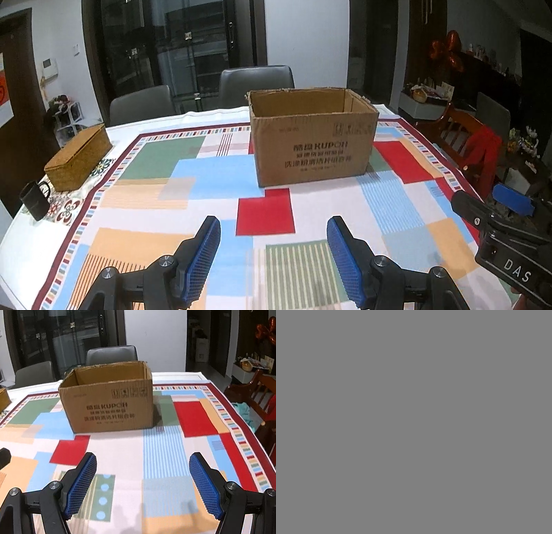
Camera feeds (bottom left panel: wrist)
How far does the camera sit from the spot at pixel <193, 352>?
about 3144 millimeters
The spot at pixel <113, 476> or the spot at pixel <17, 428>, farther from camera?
the spot at pixel <17, 428>
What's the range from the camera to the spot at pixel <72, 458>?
about 347 millimeters
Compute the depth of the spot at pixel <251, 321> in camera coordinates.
about 1509 millimeters
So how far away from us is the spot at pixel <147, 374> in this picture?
about 411 millimeters
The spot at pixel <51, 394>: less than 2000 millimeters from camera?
yes
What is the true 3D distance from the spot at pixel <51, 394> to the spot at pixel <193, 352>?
about 3364 millimeters
